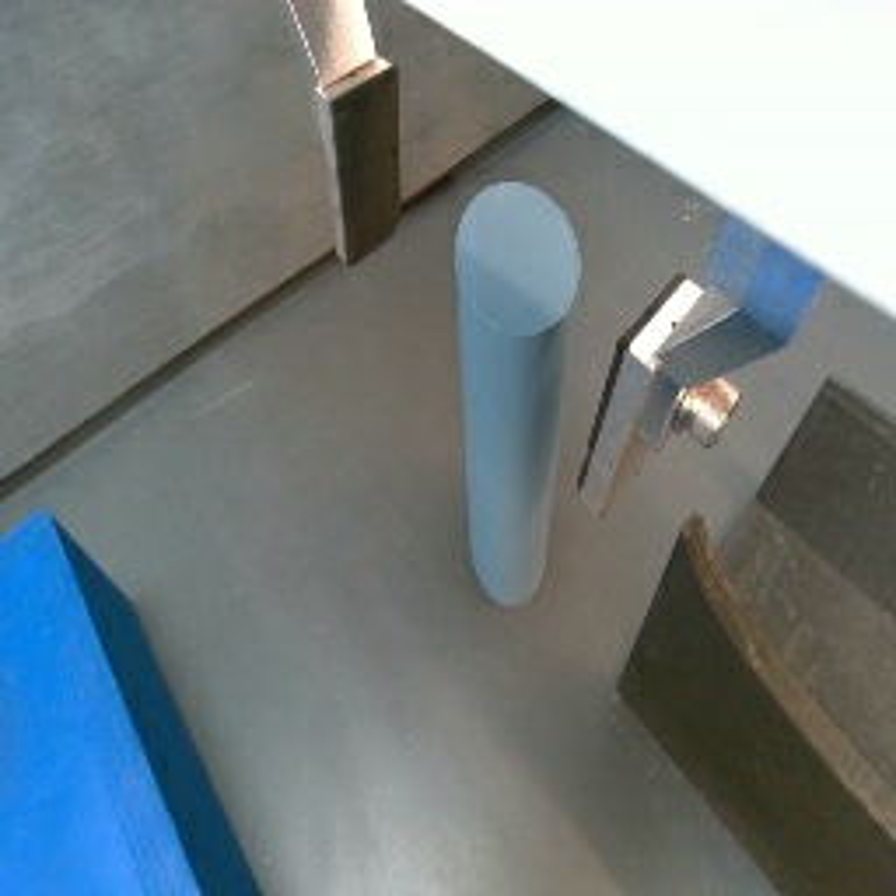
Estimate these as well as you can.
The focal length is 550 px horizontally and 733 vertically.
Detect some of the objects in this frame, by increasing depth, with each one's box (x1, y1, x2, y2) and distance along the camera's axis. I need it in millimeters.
blue block: [0, 511, 259, 896]; 129 mm
blue-gray cylinder: [455, 182, 581, 606]; 129 mm

